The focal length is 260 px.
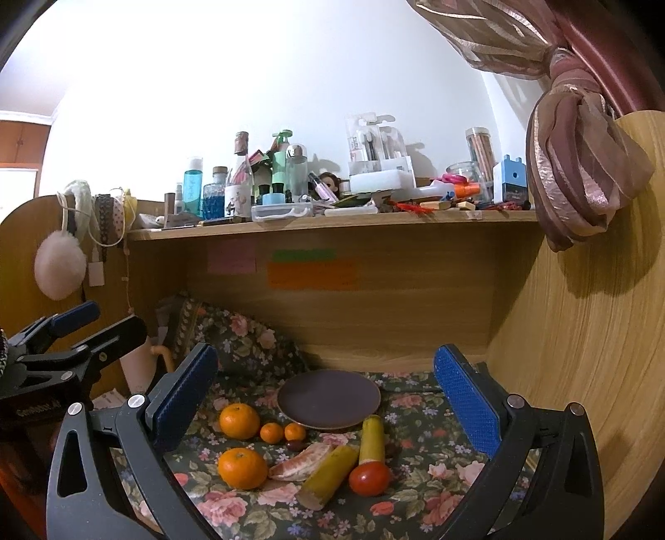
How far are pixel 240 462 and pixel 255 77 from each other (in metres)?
0.835

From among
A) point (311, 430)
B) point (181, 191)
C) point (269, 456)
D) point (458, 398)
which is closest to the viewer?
point (458, 398)

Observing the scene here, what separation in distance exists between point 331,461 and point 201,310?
0.383m

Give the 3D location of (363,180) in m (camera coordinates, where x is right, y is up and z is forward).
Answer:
(0.055, 0.139, 0.358)

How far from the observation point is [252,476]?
231mm

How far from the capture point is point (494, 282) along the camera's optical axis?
1.565 feet

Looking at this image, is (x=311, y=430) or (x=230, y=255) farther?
(x=230, y=255)

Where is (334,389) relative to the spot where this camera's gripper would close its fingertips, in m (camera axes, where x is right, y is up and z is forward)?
(0.017, -0.196, 0.358)

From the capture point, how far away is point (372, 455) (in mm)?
270

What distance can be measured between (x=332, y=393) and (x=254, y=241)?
14.95 inches

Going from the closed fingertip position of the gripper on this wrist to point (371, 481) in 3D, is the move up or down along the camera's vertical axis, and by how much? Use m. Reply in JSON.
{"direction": "down", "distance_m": 0.197}

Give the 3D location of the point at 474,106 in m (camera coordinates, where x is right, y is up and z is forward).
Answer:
(0.355, 0.401, 0.438)

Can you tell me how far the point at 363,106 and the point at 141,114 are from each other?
819mm

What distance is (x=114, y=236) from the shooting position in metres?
0.379

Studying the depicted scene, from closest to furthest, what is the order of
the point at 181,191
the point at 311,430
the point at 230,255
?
the point at 311,430, the point at 181,191, the point at 230,255

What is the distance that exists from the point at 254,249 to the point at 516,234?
559mm

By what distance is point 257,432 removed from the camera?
0.358 m

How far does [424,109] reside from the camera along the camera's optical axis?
0.471 meters

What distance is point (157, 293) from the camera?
53.3 cm

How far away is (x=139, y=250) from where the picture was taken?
46.4 cm

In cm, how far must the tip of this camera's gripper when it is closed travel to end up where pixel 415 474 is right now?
27.9

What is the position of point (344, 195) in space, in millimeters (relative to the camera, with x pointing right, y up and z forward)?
(33, 138, 433)

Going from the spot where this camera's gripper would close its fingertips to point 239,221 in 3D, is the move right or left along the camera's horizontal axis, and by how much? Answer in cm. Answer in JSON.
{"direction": "left", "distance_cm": 13.5}

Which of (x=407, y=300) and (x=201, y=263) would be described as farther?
(x=201, y=263)

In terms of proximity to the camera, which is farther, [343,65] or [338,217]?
[343,65]

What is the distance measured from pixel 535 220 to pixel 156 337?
0.777 meters

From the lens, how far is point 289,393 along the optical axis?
1.528 ft
